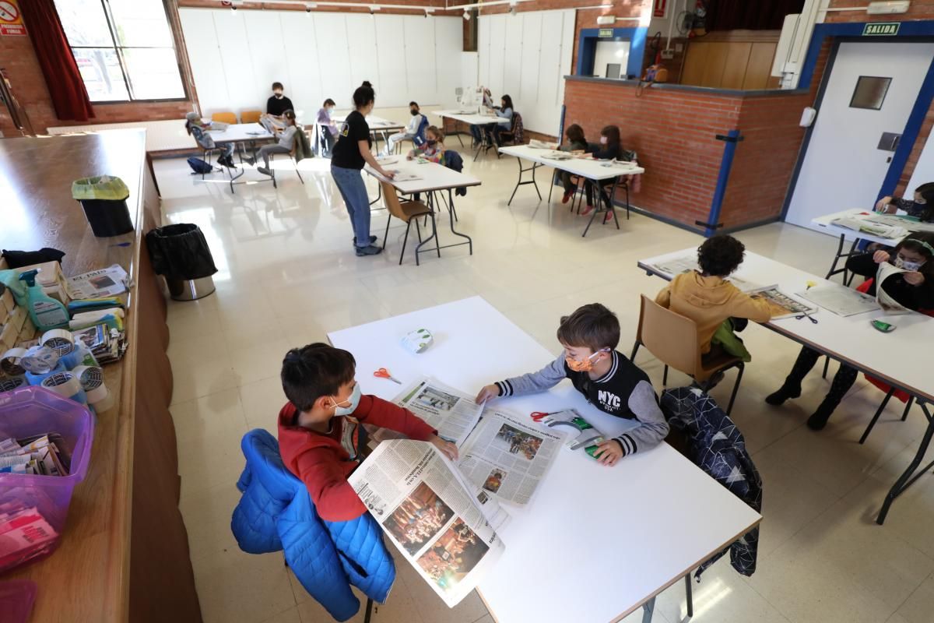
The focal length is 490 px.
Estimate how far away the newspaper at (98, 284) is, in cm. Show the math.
Opposite edges: (69, 291), (127, 275)
Real size ≈ 27.3 cm
Size in the image = √((127 − 69)² + (291 − 275)²) = 60 px
Distance from the camera = focal length × real size ÷ size in the image = 490 × 27.3 ÷ 60 = 222.9 cm
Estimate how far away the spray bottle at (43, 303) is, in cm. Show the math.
Opposite edges: (35, 268), (51, 330)
Real size ≈ 22.6 cm
Size in the image = √((51 − 35)² + (330 − 268)²) = 64 px
Distance from the camera = focal length × real size ÷ size in the image = 490 × 22.6 ÷ 64 = 173.0 cm
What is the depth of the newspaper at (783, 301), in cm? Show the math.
Opposite edges: (756, 288), (809, 314)
Real size ≈ 30.0 cm
Size in the image = √((809 − 756)² + (314 − 288)²) = 59 px
Distance from the camera = focal length × real size ÷ size in the image = 490 × 30.0 ÷ 59 = 249.2 cm
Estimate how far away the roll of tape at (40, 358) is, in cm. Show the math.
Opposite edges: (19, 363), (60, 363)
Real size ≈ 11.3 cm
Size in the image = 60 − 19 = 41 px
Distance from the camera = focal length × real size ÷ size in the image = 490 × 11.3 ÷ 41 = 135.0 cm
